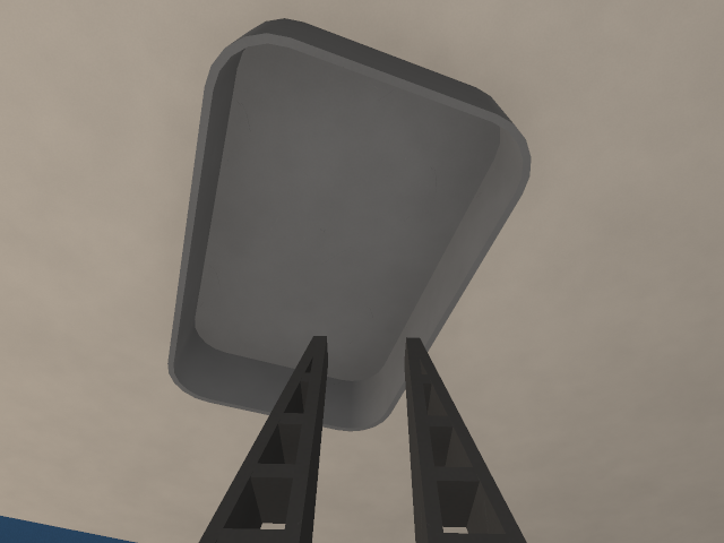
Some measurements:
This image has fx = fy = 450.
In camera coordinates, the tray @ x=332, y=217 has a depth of 0.250 metres.
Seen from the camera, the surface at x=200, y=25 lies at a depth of 0.199 metres.
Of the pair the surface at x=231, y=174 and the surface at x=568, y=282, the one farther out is the surface at x=568, y=282.
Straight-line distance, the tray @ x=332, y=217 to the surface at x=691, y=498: 0.436 metres.
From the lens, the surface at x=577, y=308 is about 0.290 metres away.
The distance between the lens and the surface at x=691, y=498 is 0.420 metres.
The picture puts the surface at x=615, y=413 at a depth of 0.350 metres.
